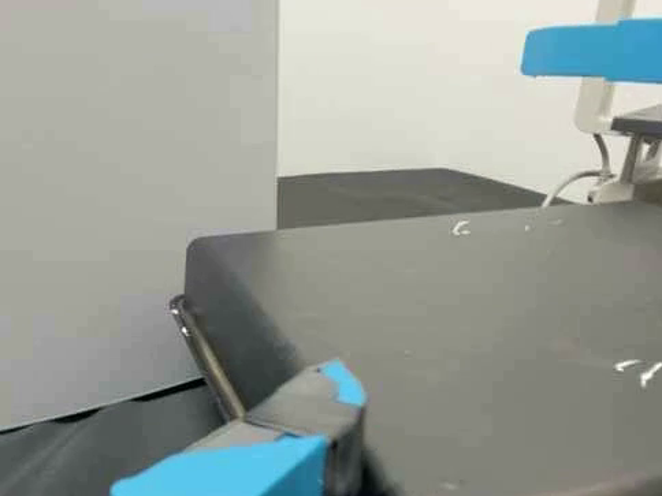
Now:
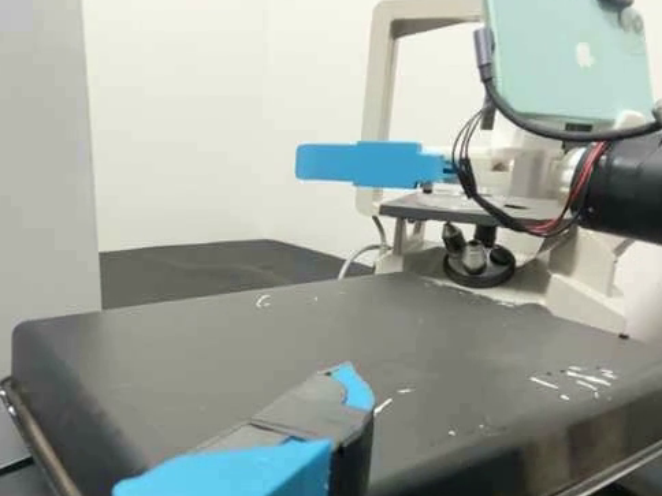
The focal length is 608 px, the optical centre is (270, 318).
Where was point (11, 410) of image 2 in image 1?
[184, 331]
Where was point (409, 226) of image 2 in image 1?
[645, 147]
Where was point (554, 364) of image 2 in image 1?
out of view
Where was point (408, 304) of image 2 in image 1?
[653, 239]
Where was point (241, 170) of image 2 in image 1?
[424, 89]
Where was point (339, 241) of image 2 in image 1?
[536, 173]
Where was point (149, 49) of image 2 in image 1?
out of view
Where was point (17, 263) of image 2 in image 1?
[195, 175]
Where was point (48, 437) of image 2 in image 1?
[221, 361]
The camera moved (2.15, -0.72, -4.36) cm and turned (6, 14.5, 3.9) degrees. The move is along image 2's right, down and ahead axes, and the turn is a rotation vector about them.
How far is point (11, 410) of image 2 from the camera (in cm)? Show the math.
In image 1: (184, 331)
Lens distortion: small
Without the rotation = (184, 331) rotated by (-6, -14.5, -3.9) degrees = (19, 411)
Parallax in x = 19 - 11 = 8 px, too small to triangulate
Depth: about 38.8 cm
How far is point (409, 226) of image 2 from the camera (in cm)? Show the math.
In image 1: (645, 147)
Lens distortion: too large to triangulate
Depth: about 71.8 cm
